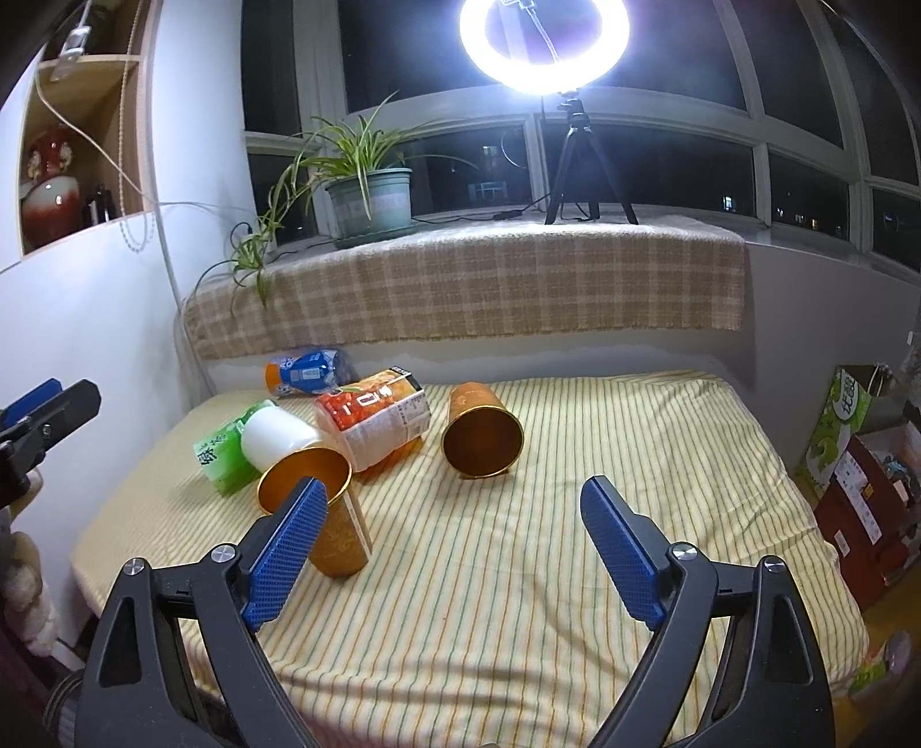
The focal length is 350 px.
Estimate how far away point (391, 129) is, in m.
0.941
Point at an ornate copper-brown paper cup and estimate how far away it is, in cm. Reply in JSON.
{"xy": [481, 440], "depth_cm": 33.2}
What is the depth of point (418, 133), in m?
0.965
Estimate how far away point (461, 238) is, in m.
0.411
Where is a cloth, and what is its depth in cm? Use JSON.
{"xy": [484, 624], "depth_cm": 19.0}
